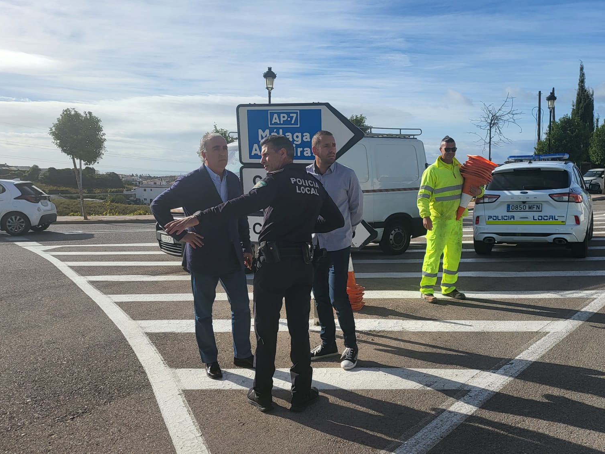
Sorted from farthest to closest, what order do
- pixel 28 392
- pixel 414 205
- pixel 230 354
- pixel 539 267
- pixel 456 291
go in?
pixel 414 205, pixel 539 267, pixel 456 291, pixel 230 354, pixel 28 392

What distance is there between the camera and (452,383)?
4.32 meters

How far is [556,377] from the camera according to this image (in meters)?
4.35

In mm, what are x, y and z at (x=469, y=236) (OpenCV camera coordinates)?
(4126, 244, 13897)

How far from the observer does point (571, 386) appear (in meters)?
4.17

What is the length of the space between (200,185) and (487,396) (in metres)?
2.69

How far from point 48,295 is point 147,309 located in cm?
188

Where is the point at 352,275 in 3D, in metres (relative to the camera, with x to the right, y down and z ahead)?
(0.57, 0.56, 6.54)

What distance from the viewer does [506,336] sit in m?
5.50

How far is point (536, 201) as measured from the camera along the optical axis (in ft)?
30.8

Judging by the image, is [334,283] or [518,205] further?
[518,205]

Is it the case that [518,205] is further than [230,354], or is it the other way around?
[518,205]

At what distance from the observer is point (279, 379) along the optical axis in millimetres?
4569

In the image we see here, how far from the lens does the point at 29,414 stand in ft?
13.1

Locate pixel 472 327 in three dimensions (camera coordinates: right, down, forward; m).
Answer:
(1.76, 1.04, 5.84)

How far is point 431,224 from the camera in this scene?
6.87 meters

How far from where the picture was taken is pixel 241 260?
15.6 feet

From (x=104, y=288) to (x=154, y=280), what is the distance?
80 cm

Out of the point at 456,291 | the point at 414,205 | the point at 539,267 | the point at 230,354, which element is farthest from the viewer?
the point at 414,205

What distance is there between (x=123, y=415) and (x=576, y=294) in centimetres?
578

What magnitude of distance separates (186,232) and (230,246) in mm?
406

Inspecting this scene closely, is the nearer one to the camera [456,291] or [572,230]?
[456,291]

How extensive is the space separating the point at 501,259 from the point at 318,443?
7.64 meters
